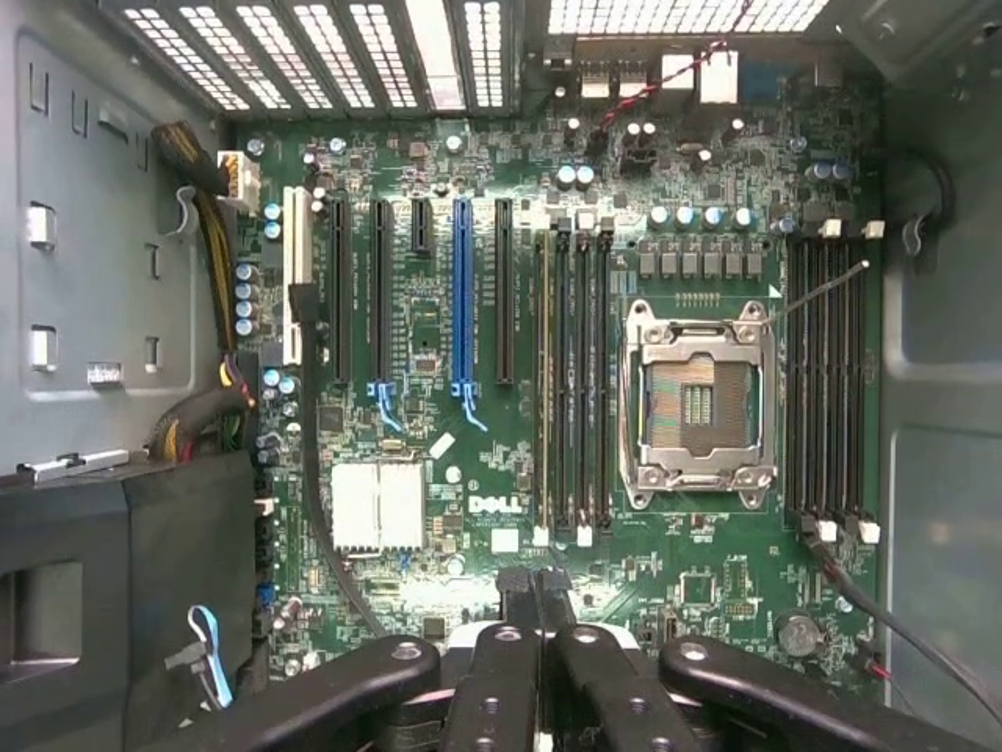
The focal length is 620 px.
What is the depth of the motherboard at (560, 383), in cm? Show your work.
Real size ≈ 30.5 cm
Edge pixels: (262, 383), (877, 383)
Apparent size = 877 - 262 = 615 px
Depth = focal length * real size / apparent size = 620 * 30.5 / 615 = 30.7 cm
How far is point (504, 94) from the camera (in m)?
0.28
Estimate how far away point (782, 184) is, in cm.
30.4
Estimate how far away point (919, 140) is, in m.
0.28
